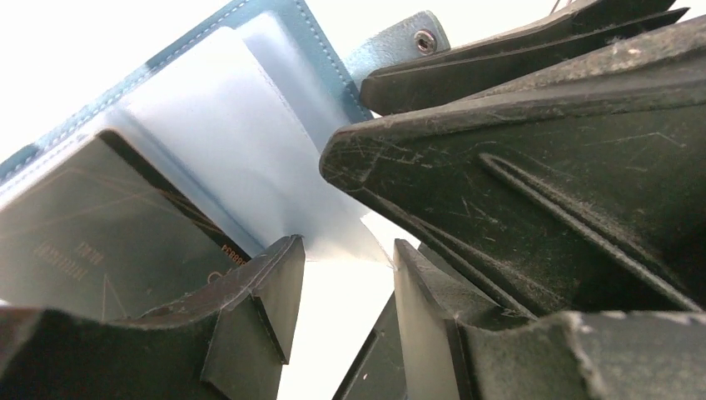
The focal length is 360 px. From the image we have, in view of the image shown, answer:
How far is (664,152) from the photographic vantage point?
0.214 ft

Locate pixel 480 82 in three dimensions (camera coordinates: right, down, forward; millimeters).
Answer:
(45, -45, 132)

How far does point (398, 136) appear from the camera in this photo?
0.254 ft

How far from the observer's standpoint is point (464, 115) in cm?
7.3

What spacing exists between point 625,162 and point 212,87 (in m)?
0.12

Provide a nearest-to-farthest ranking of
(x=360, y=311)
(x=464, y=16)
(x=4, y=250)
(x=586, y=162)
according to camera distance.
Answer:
1. (x=586, y=162)
2. (x=4, y=250)
3. (x=360, y=311)
4. (x=464, y=16)

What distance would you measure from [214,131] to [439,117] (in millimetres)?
90

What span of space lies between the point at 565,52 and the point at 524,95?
0.229 feet

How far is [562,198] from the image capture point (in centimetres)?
7.4

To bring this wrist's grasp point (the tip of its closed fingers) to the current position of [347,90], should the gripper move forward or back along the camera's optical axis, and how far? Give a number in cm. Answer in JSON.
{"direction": "forward", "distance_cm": 2.3}

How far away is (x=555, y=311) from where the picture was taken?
3.33 inches

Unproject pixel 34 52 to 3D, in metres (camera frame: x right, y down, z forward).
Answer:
(-0.096, -0.045, 0.106)

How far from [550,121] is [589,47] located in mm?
76

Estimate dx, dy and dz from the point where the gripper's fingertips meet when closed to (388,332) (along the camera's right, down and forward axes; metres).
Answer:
(0.025, 0.066, 0.085)

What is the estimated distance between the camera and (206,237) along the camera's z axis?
0.14 meters

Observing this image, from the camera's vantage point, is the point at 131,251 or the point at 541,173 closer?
the point at 541,173

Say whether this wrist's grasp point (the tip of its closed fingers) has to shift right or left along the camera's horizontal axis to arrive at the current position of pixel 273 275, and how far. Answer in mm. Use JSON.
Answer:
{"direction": "left", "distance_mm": 19}

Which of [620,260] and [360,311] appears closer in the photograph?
[620,260]

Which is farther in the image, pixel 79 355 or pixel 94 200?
pixel 94 200

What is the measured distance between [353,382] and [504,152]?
18.9cm

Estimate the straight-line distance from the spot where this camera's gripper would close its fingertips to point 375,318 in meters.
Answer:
0.10

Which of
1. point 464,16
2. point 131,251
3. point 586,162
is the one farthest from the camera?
point 464,16

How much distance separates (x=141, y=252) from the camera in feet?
0.42

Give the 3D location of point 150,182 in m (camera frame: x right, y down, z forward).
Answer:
(-0.075, -0.008, 0.130)

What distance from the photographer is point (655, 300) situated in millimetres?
75

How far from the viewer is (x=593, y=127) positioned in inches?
2.62
